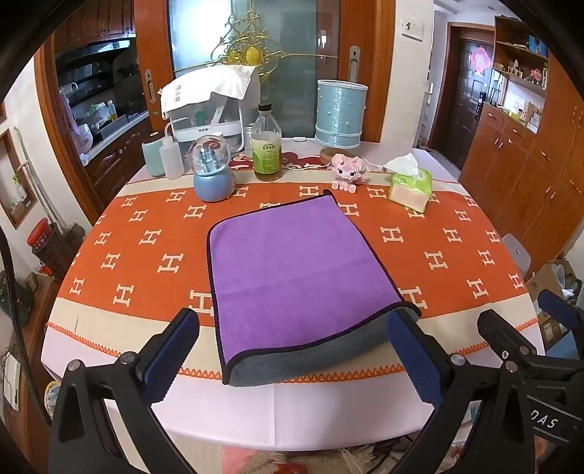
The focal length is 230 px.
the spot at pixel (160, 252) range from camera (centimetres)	40.2
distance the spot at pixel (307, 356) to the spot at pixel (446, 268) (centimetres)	32.4
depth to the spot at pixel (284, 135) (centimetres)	81.7
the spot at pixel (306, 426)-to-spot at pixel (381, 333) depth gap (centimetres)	6.7
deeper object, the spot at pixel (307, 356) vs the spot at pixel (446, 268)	spot at pixel (446, 268)
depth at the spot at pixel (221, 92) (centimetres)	49.3
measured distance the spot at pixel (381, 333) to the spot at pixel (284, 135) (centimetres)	79.7
